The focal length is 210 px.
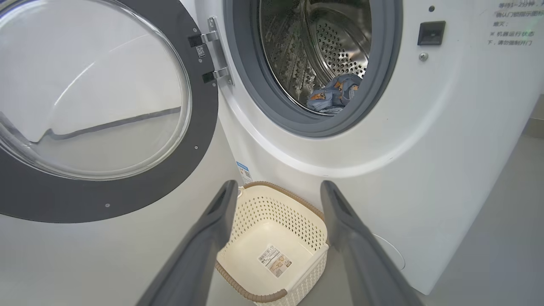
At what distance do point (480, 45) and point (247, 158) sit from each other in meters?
0.527

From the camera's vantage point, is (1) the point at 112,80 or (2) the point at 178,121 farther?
(2) the point at 178,121

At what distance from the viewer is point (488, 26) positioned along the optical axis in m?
0.156

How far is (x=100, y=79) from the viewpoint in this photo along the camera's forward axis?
36.9cm

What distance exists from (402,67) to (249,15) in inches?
12.71

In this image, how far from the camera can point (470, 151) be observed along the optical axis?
21.0 centimetres

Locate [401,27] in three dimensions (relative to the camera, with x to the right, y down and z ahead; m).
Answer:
(0.143, -0.135, 0.216)

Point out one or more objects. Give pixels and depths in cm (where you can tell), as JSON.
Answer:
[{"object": "clothes", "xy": [333, 96], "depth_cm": 44.2}, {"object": "basket", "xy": [255, 293]}]

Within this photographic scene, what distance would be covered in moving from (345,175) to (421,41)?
22.2cm

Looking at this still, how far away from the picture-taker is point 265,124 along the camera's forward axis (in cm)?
48.6

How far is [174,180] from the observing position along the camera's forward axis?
49.1cm

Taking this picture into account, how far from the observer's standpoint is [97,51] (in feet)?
1.151

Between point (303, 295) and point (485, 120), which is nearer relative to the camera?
point (485, 120)

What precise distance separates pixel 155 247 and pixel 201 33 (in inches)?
24.64

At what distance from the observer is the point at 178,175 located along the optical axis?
19.75 inches

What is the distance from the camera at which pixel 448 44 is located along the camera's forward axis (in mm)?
193

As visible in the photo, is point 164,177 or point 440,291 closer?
point 440,291

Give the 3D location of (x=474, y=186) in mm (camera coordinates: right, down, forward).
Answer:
(231, 39, 223)
